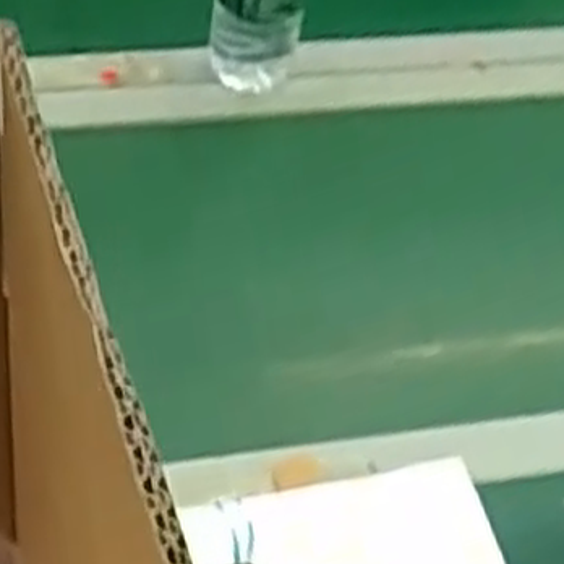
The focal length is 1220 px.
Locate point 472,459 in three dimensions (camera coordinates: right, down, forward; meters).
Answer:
(0.115, 0.108, 0.743)

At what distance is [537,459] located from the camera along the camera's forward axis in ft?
2.482

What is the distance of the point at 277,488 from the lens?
701 mm

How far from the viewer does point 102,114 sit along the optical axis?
3.010 feet

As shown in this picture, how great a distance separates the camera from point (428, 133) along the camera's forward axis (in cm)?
98.5

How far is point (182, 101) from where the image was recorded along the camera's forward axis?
0.935 meters

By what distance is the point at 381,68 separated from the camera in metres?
1.002

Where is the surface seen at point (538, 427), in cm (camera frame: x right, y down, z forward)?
(15.9, 9.0, 76.7)

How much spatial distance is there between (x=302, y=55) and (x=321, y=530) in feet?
1.390

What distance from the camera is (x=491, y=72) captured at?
103.0cm

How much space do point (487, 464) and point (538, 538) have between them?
0.205 feet

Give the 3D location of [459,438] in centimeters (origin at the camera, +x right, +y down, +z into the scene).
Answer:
(10.8, 9.5, 74.7)

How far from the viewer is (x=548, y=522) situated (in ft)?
2.315

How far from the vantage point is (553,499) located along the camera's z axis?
71.8 centimetres

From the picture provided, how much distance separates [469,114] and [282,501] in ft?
1.374
